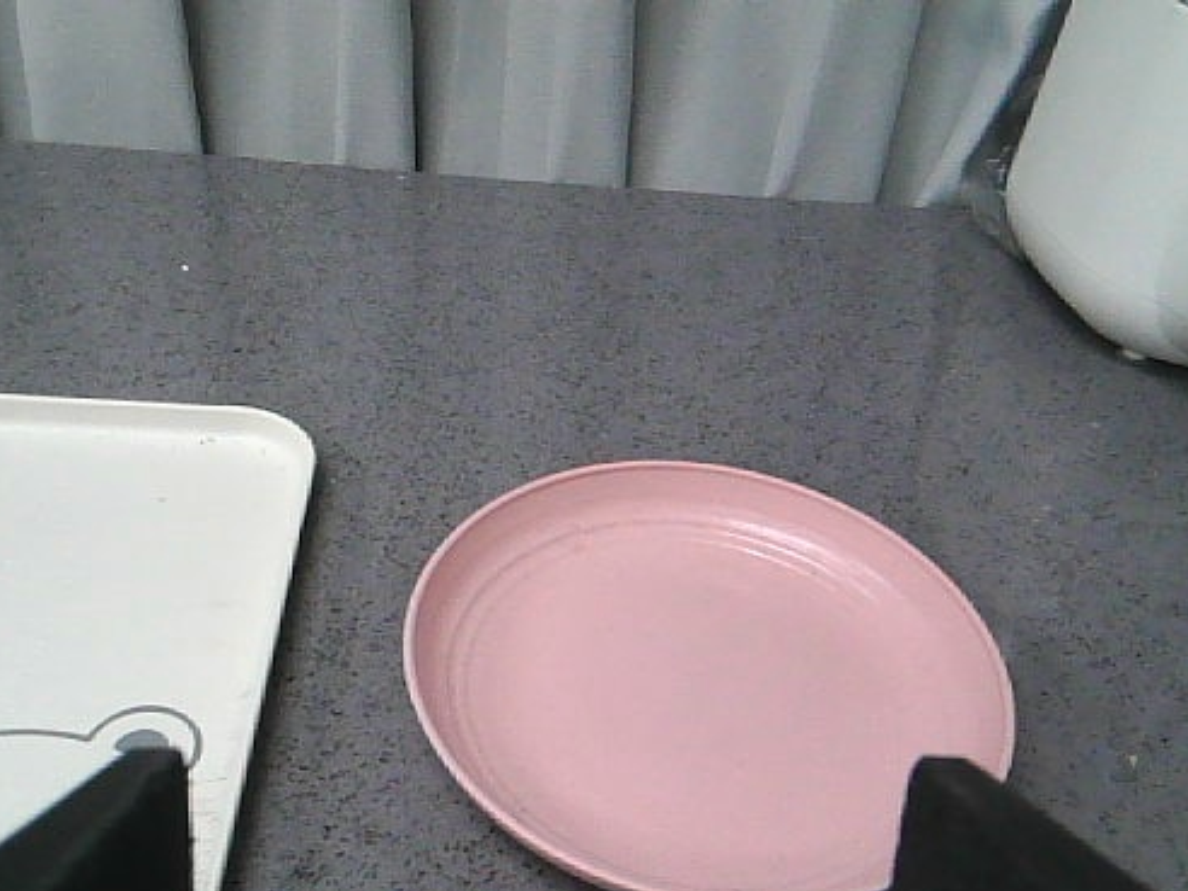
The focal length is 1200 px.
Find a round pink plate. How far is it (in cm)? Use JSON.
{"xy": [686, 670], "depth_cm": 41.1}
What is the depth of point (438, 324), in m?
0.59
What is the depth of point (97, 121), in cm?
70.8
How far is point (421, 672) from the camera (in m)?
0.38
